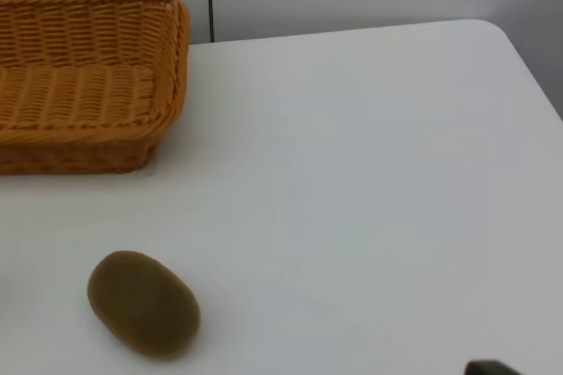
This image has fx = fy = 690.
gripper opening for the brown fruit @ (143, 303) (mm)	53
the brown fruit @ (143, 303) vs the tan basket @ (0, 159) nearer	brown fruit
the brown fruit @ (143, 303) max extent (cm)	8.2
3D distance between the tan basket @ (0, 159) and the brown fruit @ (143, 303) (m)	0.198
